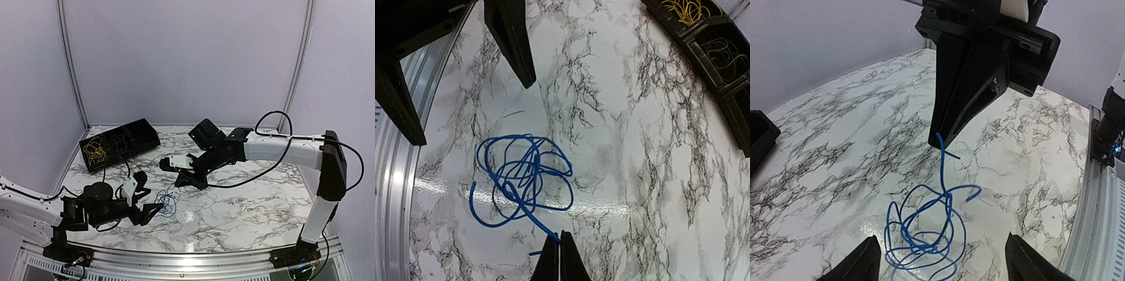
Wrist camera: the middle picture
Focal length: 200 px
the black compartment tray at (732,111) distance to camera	25.2 centimetres
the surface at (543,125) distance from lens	25.0 centimetres
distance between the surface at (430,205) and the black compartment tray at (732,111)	47.5 centimetres
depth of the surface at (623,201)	23.4 centimetres
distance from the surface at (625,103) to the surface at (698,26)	21.2 centimetres
